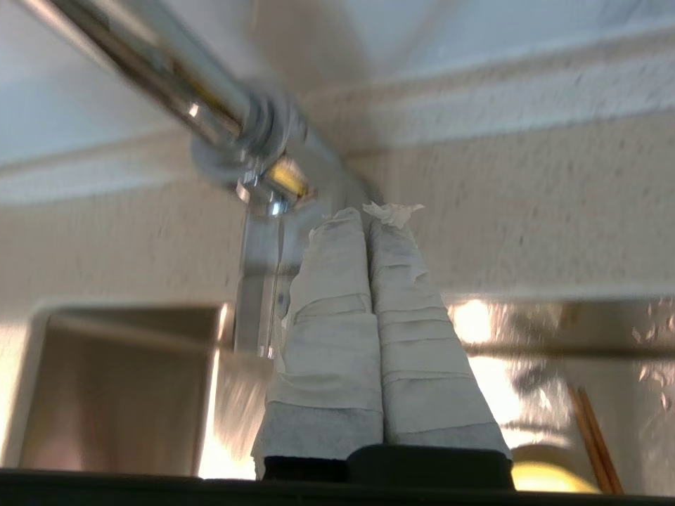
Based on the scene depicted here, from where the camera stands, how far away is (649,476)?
354 millimetres

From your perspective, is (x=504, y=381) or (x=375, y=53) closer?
(x=375, y=53)

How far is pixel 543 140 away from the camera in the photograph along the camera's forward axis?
24.2 centimetres

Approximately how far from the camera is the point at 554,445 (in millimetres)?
381

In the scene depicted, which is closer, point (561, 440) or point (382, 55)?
point (382, 55)

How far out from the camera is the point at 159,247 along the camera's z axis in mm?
312

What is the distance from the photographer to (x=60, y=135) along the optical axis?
0.971 ft

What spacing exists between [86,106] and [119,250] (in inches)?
4.12

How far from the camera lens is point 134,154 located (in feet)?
0.97

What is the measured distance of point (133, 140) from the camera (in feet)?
0.95

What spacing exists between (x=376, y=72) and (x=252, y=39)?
2.50 inches

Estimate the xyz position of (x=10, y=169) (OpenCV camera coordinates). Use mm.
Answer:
(-249, -64, 333)

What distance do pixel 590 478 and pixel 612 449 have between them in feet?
0.09

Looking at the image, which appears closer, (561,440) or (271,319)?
(271,319)

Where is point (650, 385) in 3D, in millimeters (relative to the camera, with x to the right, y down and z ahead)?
(248, 105, 368)

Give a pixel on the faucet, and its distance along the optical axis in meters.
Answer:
(232,119), 0.159 meters

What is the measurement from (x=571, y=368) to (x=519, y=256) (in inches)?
8.45

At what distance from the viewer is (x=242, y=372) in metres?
0.51
